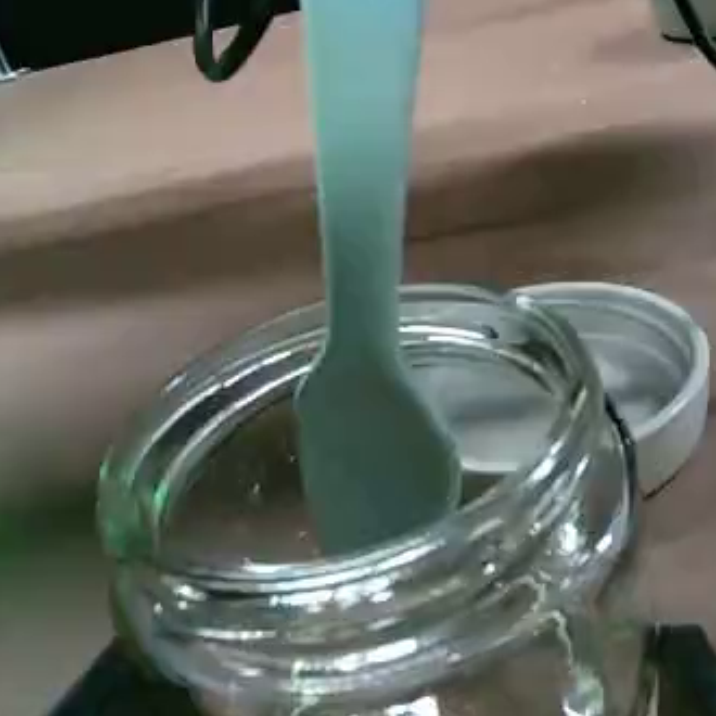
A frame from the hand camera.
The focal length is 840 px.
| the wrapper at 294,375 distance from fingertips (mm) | Not in view. |
| bottle pixel | 380,645 |
